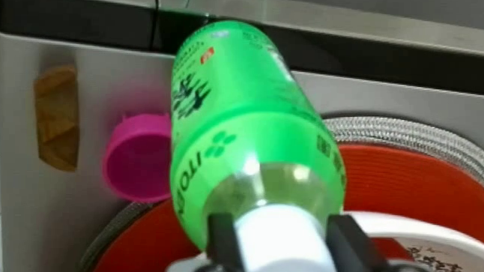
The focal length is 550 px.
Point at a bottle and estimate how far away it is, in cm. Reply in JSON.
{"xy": [258, 170], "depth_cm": 18.0}
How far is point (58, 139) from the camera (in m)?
0.34
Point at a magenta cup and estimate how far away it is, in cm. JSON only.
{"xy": [138, 147], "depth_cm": 33.4}
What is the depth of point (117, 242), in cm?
41.1
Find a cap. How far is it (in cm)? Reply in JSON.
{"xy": [288, 261], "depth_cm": 15.2}
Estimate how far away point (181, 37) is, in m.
0.32
